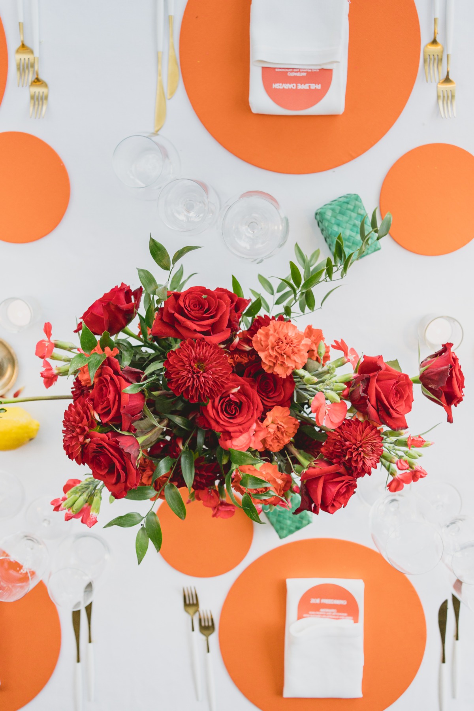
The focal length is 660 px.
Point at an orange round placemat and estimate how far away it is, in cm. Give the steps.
Location: (204, 540)
Edges: (162, 533), (249, 546)
Size in the image = sqrt((249 - 162)**2 + (546 - 533)**2) = 88 px
Real size ~ 15.0 cm
Distance = focal length * real size / size in the image = 660 * 15.0 / 88 = 112.5 cm
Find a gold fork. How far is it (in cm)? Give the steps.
Location: (191, 611)
Edges: (190, 587), (200, 700)
Size in the image = sqrt((200 - 190)**2 + (700 - 587)**2) = 113 px
Real size ~ 19.4 cm
Distance = focal length * real size / size in the image = 660 * 19.4 / 113 = 113.3 cm
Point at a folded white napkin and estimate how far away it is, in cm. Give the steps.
Location: (322, 646)
Edges: (322, 578), (324, 697)
Size in the image = sqrt((324 - 322)**2 + (697 - 578)**2) = 119 px
Real size ~ 20.3 cm
Distance = focal length * real size / size in the image = 660 * 20.3 / 119 = 112.6 cm
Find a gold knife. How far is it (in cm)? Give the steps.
Location: (456, 647)
Edges: (455, 698), (456, 596)
Size in the image = sqrt((456 - 455)**2 + (698 - 596)**2) = 102 px
Real size ~ 17.5 cm
Distance = focal length * real size / size in the image = 660 * 17.5 / 102 = 113.2 cm
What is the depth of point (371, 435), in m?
0.740
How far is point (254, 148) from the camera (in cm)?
108.9
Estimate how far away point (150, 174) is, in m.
1.077
